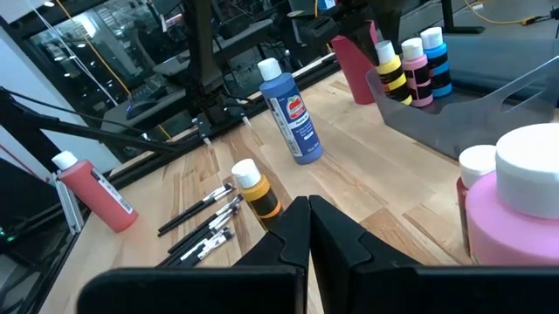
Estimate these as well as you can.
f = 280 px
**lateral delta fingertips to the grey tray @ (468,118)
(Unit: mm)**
right: 176 mm

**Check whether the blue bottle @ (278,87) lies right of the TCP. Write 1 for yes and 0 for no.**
0

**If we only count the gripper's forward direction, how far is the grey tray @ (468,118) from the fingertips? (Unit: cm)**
18.8 cm

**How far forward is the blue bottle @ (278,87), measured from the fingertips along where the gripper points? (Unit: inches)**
11.7 in

